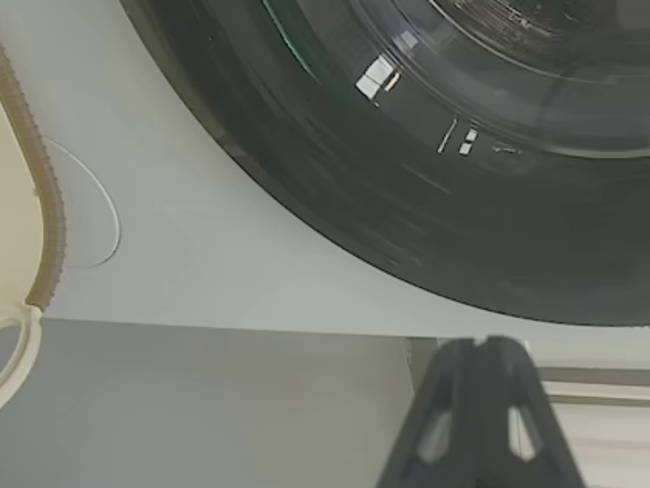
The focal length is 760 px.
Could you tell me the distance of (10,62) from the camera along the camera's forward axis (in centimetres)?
47.9

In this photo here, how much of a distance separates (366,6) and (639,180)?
16.7 centimetres

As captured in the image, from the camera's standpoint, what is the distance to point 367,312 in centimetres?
50.5

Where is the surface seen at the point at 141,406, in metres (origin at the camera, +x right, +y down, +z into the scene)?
(-0.165, 0.152, 0.764)

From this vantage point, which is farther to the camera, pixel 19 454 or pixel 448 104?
pixel 19 454

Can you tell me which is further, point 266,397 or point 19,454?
point 266,397

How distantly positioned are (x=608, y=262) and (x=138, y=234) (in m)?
0.306

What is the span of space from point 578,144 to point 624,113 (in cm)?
3.0

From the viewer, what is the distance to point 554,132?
38.8cm

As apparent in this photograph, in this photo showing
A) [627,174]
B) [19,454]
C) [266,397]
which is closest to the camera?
[627,174]

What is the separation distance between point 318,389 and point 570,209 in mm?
804

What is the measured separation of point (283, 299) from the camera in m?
0.523

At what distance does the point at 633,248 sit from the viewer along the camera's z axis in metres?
0.369

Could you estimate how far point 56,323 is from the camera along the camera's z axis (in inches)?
26.20

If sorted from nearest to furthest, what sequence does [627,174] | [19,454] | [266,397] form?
1. [627,174]
2. [19,454]
3. [266,397]

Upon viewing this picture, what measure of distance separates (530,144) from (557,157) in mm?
17

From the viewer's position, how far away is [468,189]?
0.389 m

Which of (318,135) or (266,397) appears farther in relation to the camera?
(266,397)

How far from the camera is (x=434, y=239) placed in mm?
400

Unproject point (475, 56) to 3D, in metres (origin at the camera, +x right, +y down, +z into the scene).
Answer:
(0.081, -0.101, 0.401)

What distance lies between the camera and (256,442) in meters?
0.970

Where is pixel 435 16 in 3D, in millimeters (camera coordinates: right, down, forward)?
(59, -122, 402)

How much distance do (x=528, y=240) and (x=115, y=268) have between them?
0.298m
